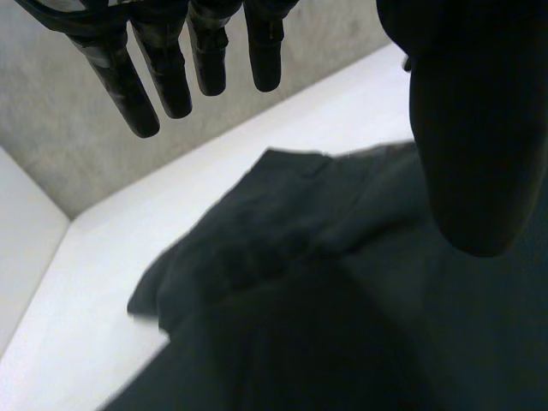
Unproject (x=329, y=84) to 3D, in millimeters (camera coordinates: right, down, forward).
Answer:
(119, -272, 734)

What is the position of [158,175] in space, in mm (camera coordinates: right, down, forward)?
(-250, -70, 725)

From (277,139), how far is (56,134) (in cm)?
46.3

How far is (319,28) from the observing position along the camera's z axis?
74.8 centimetres

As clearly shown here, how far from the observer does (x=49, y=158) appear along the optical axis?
69.7 cm

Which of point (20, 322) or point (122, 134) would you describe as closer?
point (20, 322)

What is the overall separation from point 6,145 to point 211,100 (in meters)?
0.42

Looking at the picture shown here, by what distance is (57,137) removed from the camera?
685 millimetres

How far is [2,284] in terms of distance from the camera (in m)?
0.48

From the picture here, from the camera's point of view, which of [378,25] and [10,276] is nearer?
[10,276]

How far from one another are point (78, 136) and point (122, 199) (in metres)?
0.16

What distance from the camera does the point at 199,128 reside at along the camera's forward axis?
2.498ft

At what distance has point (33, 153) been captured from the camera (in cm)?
68.5

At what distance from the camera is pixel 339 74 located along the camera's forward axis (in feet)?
2.52

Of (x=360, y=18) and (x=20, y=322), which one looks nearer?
(x=20, y=322)

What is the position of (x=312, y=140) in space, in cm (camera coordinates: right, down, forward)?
(5.8, -10.5, 52.1)

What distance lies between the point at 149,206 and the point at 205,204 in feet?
0.50

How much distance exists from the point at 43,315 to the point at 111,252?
0.391ft

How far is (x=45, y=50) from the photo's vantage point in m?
0.62

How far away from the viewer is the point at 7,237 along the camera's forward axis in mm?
540

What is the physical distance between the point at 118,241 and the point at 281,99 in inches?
18.77
